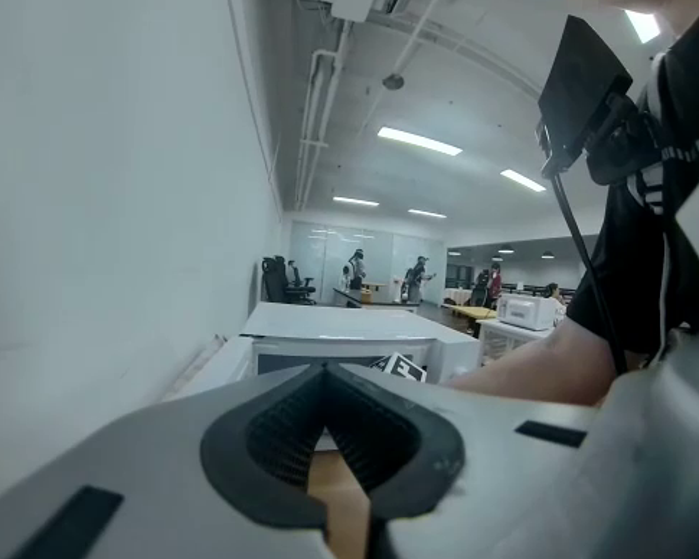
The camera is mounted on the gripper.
camera proximity the point at <447, 277> vs the point at <467, 180>: The point at <467, 180>.
the point at <467, 345> camera distance: 0.39 m.
distance from camera to the point at <317, 143>: 2.37 m.
farther item, the point at <443, 182> vs the point at <359, 98>: The point at <443, 182>.
the point at <444, 146> z distance from camera: 2.42 m.
